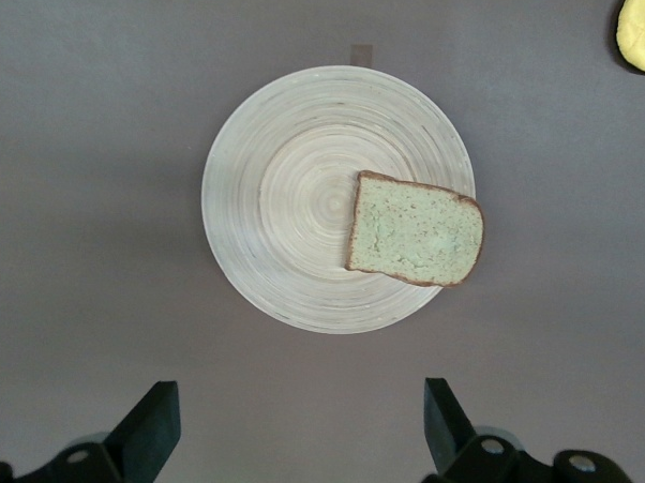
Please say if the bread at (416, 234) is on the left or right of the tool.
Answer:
right
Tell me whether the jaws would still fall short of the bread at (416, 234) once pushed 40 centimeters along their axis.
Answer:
no
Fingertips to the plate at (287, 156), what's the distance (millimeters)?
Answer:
roughly 344 millimeters
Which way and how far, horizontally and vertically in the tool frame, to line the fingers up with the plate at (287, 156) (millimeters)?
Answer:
39 millimeters to the left, then 119 millimeters up
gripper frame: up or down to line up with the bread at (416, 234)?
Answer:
up
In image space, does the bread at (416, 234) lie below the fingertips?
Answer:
no
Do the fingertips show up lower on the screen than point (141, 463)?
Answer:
no
